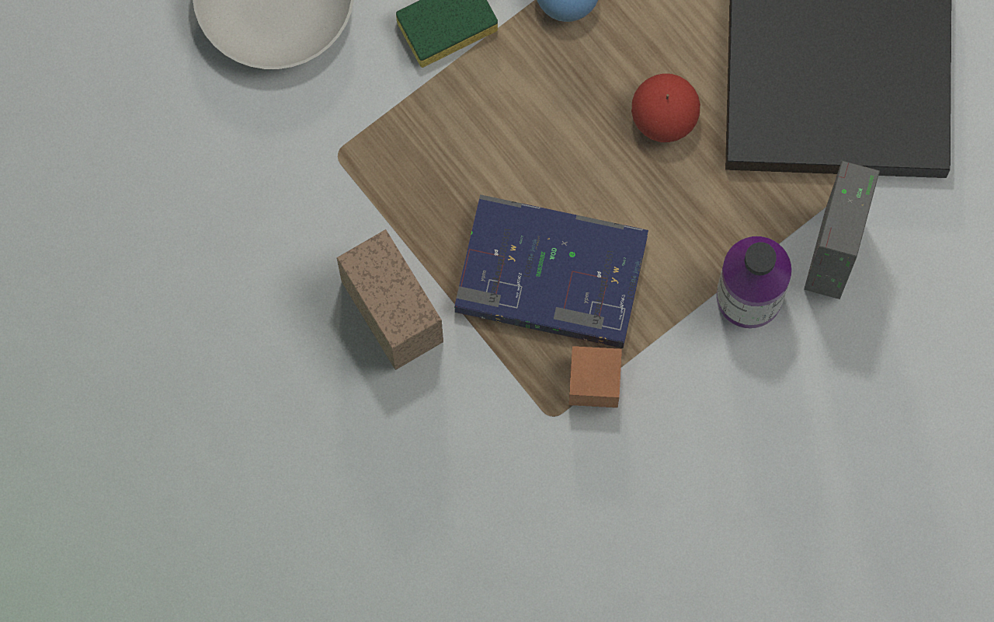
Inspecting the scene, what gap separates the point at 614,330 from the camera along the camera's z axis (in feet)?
10.769

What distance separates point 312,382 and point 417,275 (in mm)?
152

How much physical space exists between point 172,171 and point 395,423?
0.350 m

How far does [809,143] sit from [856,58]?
103mm

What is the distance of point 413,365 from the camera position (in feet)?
10.831

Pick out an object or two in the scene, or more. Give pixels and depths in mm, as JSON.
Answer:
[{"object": "block", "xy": [595, 376], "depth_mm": 3247}]

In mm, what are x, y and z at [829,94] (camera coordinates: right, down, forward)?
(339, -220, 3334)

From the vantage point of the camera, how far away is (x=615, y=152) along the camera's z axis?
3.354 m

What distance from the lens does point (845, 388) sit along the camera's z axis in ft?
10.807

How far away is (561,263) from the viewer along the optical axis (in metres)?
3.299

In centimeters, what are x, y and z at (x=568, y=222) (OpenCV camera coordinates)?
(7.2, -8.9, 330.9)

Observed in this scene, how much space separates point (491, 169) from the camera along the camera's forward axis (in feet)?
10.990

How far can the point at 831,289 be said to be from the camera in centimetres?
328.9

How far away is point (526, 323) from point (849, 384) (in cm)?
33.2

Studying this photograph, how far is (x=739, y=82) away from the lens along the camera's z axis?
10.949 feet
